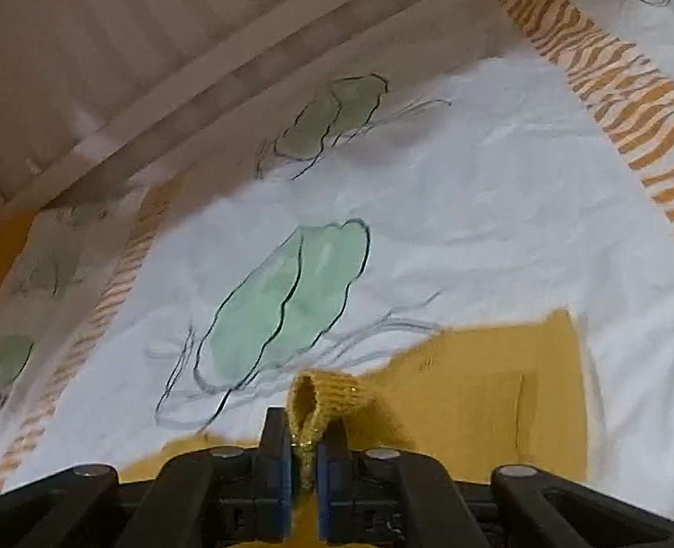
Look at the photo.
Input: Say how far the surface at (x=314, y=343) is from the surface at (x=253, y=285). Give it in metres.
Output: 0.217
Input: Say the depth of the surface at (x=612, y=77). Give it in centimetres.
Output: 60.6
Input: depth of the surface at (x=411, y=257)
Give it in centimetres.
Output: 55.5
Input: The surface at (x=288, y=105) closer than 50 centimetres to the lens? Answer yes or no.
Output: no
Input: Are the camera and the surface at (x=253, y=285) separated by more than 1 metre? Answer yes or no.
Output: no
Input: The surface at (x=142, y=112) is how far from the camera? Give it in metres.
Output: 1.340
